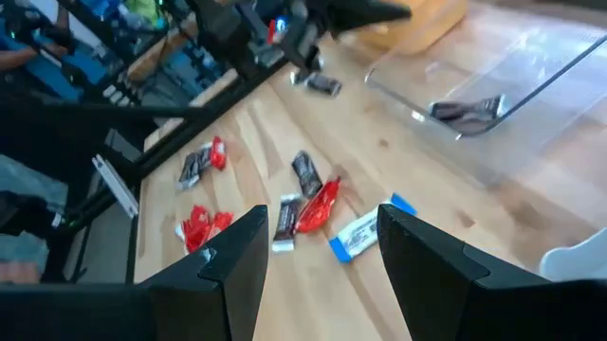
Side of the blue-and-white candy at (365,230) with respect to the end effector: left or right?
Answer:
right
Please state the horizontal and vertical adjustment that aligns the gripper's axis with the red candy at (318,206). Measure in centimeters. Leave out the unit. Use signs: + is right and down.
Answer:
(0.7, 11.7)
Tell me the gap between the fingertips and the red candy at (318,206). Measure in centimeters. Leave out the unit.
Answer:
26.5
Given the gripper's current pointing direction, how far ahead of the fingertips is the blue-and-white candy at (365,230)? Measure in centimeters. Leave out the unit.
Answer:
18.8
